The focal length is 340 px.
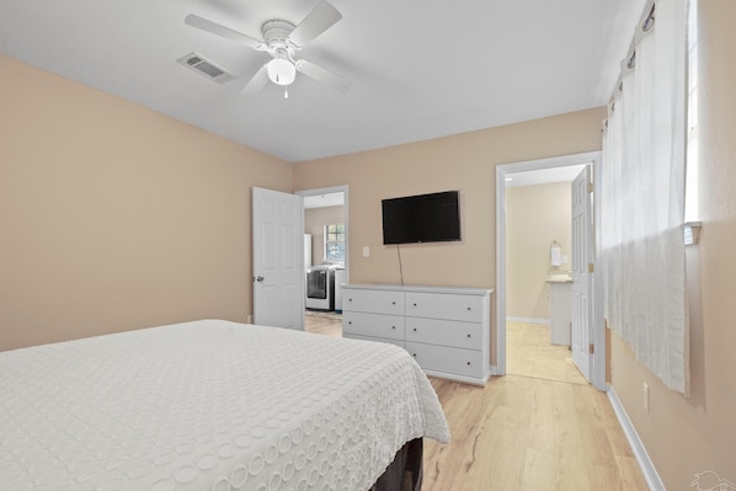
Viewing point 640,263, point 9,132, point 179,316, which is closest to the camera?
point 640,263

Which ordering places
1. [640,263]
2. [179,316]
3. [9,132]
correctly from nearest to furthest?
[640,263]
[9,132]
[179,316]

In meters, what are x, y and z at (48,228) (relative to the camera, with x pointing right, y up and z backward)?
(-2.19, 0.12, -2.32)

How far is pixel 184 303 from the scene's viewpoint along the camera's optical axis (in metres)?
3.15

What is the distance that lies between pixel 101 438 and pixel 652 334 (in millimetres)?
1920

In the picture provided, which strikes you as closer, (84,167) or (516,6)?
(516,6)

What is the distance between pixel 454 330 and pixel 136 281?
2.77 metres

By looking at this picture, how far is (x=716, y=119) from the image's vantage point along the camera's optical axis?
1060mm

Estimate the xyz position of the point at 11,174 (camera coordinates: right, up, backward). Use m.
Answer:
(-2.29, 0.46, -2.17)

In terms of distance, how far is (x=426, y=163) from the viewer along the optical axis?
144 inches

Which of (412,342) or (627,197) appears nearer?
(627,197)

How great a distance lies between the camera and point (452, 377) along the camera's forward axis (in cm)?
309

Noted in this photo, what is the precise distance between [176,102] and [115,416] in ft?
8.83

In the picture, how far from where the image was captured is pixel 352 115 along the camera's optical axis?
3090 millimetres

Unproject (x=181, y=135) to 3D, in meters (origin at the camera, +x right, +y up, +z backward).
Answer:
(-1.75, 1.02, -3.18)

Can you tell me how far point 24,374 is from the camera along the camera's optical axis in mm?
1187

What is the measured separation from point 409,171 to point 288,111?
4.67 feet

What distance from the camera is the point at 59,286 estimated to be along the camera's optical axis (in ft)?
7.72

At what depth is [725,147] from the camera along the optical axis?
101 centimetres

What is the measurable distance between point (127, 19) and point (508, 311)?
604 centimetres

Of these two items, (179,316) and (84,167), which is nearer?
(84,167)

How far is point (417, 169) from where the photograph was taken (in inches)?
146

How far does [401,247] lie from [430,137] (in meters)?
1.22
